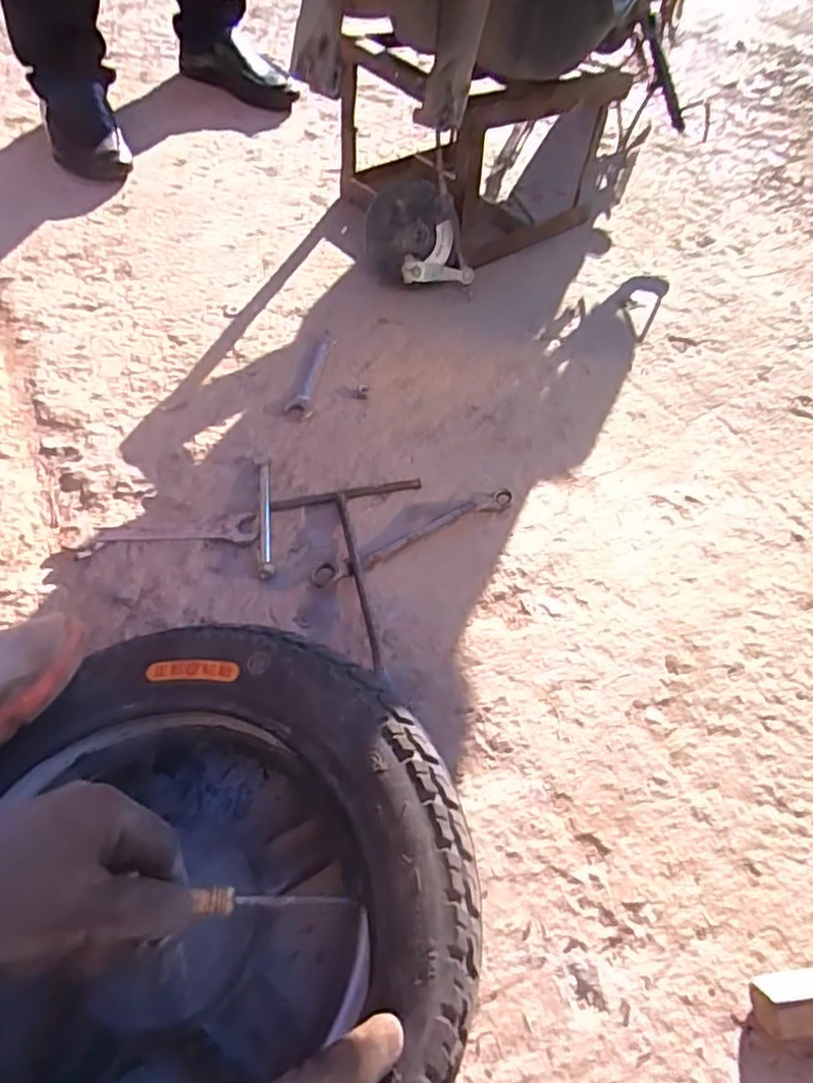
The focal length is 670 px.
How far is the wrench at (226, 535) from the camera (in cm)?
64.8
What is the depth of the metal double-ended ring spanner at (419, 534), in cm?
64.4
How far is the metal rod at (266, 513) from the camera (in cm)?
65.5
